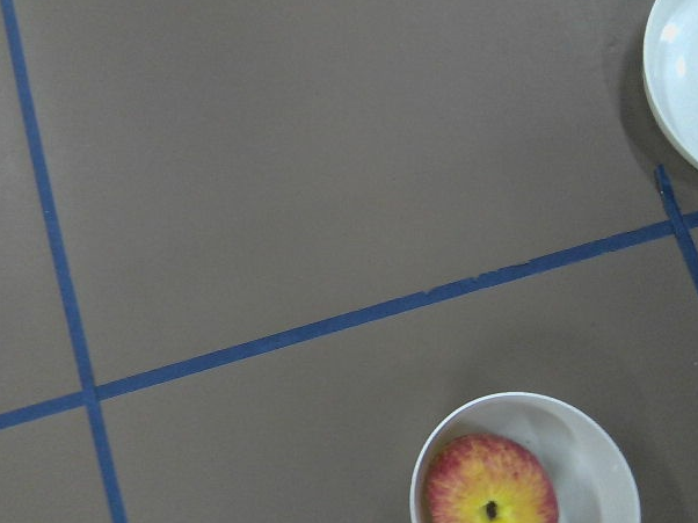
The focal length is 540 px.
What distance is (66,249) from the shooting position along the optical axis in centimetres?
37.2

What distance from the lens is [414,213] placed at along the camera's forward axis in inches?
14.03

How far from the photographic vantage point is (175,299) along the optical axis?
1.184ft

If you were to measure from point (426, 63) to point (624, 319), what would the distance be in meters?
0.212

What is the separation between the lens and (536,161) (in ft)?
1.164

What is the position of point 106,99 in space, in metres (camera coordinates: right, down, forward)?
(-0.173, -0.116, 0.385)

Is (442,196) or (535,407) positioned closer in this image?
(535,407)

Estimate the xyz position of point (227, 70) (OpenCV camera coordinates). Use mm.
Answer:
(-85, -135, 381)

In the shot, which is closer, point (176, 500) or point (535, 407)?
point (535, 407)

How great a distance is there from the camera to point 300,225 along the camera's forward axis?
361 millimetres

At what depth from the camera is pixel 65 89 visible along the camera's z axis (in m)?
0.388

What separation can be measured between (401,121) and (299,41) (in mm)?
93

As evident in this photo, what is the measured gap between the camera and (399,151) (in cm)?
36.3

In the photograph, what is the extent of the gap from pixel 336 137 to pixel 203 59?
0.369 ft

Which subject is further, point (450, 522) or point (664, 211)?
point (664, 211)

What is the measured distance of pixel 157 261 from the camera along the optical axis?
0.365 metres

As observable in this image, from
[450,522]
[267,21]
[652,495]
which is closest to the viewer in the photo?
[450,522]

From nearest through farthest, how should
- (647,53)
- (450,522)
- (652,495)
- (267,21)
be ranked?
(450,522) < (652,495) < (647,53) < (267,21)

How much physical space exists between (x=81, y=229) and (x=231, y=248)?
10.7cm

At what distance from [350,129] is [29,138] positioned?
0.231m

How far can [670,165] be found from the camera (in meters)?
0.348

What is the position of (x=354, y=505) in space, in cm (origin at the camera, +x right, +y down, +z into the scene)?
(0.3, 15.2, 33.4)

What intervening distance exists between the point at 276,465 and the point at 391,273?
0.143 metres
